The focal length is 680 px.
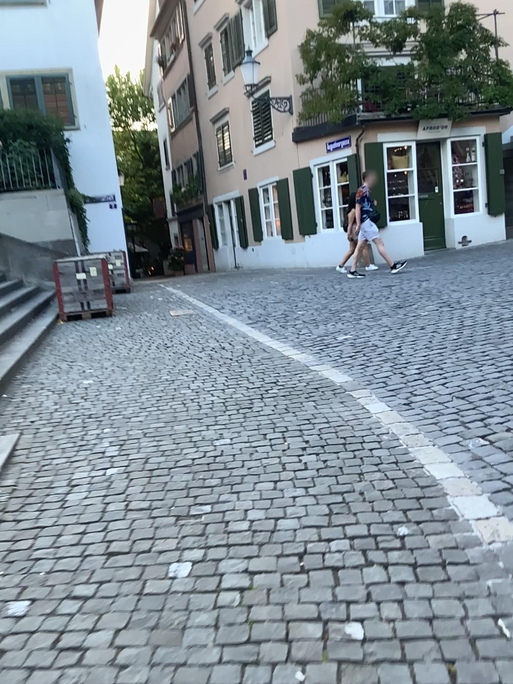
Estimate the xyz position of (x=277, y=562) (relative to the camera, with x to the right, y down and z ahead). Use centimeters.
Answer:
(8, 84, 257)

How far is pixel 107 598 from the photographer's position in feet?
7.92

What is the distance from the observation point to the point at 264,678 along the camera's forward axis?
6.36ft

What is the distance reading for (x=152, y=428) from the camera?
442 cm

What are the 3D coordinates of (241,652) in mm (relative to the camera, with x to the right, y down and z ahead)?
(-44, 941, 2056)

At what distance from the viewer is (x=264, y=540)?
109 inches

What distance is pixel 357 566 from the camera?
2.50m

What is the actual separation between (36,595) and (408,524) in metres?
1.48

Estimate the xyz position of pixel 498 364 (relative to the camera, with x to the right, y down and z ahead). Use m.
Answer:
(1.77, 0.16, 5.00)

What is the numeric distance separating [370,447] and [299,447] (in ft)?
1.29

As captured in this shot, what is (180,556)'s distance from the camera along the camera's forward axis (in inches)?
105

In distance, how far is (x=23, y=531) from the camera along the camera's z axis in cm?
301

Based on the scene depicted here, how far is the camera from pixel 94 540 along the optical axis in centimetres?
287

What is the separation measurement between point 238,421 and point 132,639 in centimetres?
232

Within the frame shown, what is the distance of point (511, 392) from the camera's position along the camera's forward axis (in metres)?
4.37

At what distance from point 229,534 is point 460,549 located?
922 mm
